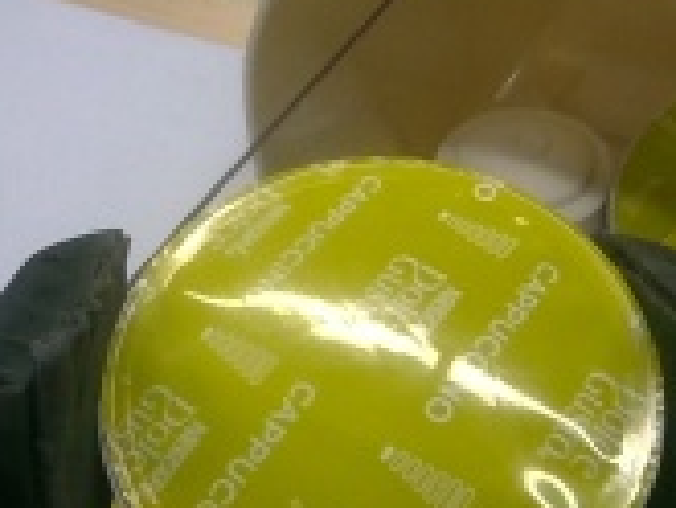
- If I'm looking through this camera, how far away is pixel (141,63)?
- 49.4 centimetres.
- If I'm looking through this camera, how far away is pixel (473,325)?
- 8.7 centimetres.
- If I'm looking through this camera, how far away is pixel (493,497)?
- 8.0 centimetres.
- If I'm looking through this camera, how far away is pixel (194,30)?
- 53.3 centimetres.
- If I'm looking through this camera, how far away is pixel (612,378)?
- 8.6 centimetres.
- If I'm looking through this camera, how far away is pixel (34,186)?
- 41.1 centimetres.
